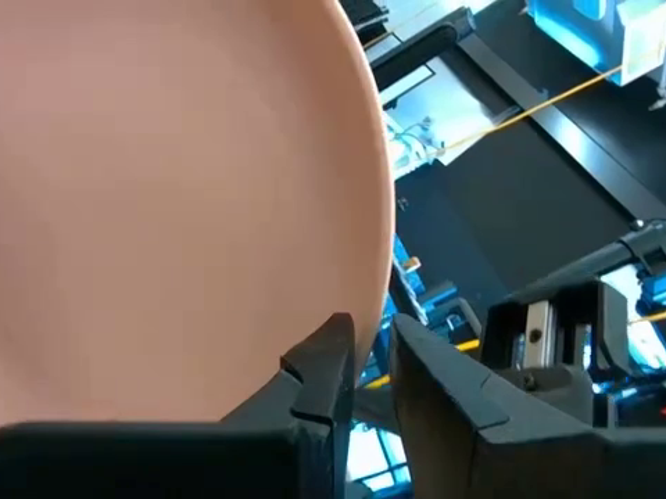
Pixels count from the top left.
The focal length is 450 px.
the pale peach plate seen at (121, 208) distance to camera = 15 cm.
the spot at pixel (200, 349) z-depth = 14 cm.
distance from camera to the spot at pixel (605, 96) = 326 cm.
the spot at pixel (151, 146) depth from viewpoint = 14 cm.
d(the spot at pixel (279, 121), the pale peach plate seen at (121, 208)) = 6 cm.
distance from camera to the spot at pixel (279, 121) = 13 cm.
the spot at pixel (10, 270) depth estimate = 15 cm.
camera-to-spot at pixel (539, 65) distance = 349 cm.
